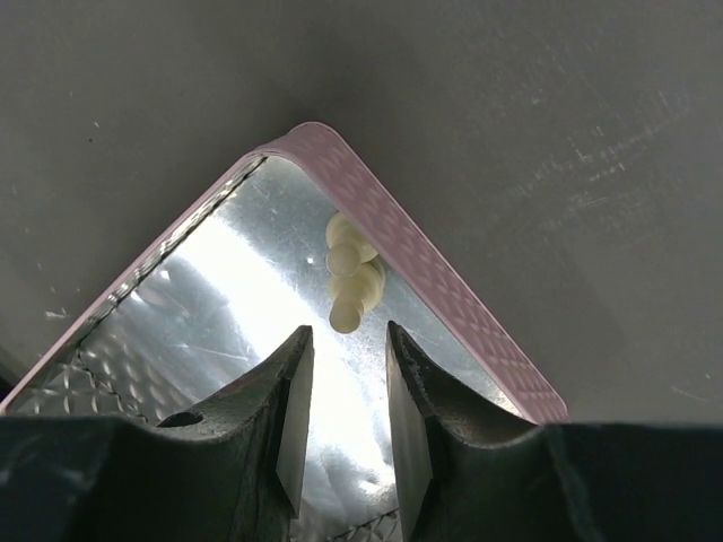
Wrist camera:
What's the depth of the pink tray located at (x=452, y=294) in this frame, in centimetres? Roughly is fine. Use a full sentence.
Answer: The pink tray located at (x=452, y=294) sits 15 centimetres from the camera.
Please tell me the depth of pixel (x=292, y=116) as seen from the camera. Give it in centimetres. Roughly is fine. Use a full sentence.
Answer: The z-distance from the camera to pixel (x=292, y=116) is 16 centimetres.
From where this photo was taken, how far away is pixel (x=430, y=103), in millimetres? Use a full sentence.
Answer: From the lens, pixel (x=430, y=103) is about 151 millimetres away.
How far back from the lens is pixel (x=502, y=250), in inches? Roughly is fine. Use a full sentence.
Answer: Looking through the camera, pixel (x=502, y=250) is about 7 inches away.
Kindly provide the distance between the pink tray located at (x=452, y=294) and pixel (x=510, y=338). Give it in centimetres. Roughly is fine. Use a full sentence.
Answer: The Euclidean distance from the pink tray located at (x=452, y=294) to pixel (x=510, y=338) measures 5 centimetres.
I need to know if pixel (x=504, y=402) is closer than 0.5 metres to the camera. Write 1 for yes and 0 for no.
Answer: 1
